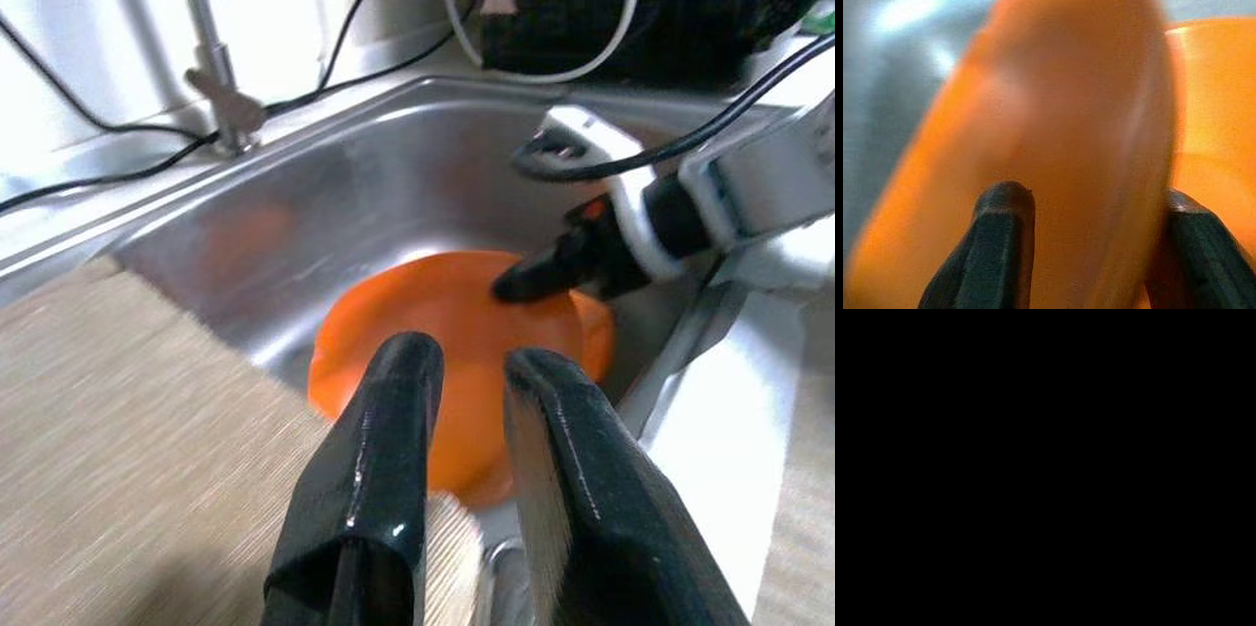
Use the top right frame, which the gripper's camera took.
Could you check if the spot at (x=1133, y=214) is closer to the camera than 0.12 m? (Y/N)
Y
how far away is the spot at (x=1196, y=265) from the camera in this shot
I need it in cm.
6.7 cm
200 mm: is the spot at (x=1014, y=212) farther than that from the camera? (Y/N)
N
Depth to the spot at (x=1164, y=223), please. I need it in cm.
7.5 cm
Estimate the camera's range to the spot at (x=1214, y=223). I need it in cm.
7.4 cm
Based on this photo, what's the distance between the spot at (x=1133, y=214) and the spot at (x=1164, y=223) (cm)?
0.6 cm
